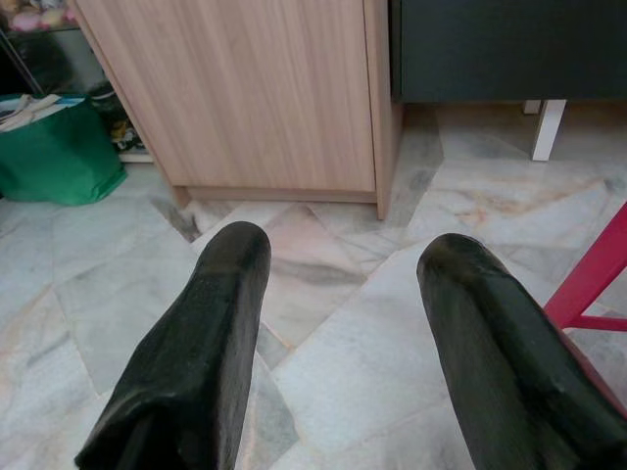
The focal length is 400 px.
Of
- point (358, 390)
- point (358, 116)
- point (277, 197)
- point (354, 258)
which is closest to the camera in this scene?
point (358, 390)

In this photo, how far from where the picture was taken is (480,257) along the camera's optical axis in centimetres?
8.5

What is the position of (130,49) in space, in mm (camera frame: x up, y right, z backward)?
(374, -372, -780)

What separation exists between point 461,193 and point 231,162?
573 mm

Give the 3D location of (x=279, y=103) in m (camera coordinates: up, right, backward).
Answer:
(0.269, -0.075, -0.794)

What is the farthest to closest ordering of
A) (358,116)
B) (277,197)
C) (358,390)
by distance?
1. (277,197)
2. (358,116)
3. (358,390)

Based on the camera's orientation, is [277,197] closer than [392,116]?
No

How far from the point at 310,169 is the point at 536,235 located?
1.711ft

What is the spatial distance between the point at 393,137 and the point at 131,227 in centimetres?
74.6

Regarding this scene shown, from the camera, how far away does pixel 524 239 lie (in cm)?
85.9

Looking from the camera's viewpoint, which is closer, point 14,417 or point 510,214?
point 14,417

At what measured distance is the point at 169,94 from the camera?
2.747 feet

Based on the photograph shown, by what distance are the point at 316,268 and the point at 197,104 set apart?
1.448 feet

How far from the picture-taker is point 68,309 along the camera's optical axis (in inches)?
35.95

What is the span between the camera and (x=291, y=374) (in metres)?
0.721

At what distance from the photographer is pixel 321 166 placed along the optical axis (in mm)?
889

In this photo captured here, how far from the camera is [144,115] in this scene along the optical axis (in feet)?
2.930

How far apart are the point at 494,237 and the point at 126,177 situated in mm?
1112

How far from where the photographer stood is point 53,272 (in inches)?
39.83

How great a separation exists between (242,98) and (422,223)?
0.494m

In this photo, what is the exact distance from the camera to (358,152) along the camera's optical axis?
0.838 m

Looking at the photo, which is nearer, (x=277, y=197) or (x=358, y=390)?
(x=358, y=390)

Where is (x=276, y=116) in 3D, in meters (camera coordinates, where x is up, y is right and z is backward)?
(0.250, -0.083, -0.816)
